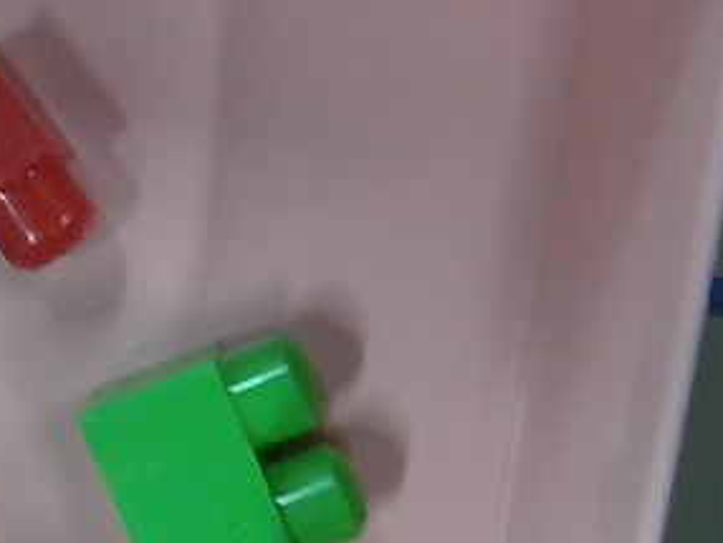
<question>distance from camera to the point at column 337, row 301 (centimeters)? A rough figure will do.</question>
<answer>33cm</answer>
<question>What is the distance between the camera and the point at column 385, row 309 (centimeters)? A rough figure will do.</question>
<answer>33cm</answer>
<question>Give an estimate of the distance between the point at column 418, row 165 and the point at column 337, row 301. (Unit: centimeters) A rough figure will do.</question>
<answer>4cm</answer>
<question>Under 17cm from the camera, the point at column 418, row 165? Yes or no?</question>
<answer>No</answer>
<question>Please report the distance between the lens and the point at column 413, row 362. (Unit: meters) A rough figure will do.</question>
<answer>0.33m</answer>
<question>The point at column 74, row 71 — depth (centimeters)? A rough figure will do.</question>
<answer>32cm</answer>
